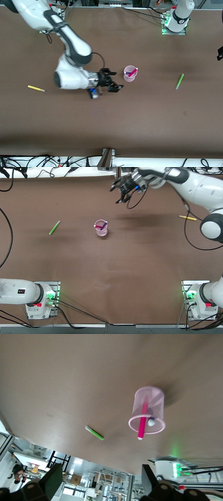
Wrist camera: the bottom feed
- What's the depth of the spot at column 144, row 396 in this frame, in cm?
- ~33.5 centimetres
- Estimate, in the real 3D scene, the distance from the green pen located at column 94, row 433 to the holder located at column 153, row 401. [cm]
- ~37.6 centimetres
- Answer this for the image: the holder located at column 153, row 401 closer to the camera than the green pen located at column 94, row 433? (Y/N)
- Y
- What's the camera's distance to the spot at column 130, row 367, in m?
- ~0.308 metres
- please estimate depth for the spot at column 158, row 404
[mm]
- ~320 millimetres
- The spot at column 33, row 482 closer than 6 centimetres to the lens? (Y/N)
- N
